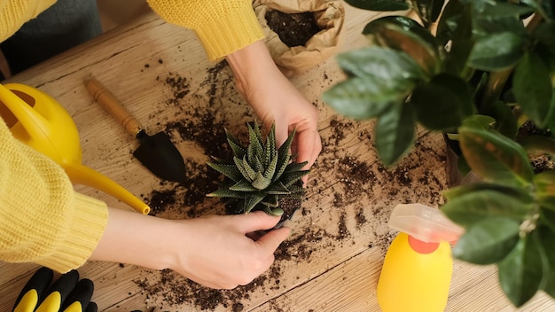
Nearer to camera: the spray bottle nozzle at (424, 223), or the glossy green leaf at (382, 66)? the glossy green leaf
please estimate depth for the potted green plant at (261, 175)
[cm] about 108.6cm
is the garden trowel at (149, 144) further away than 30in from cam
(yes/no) yes
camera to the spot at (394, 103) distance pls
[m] about 0.724m
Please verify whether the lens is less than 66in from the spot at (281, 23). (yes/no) yes
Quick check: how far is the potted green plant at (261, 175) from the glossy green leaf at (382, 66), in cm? about 39.9cm
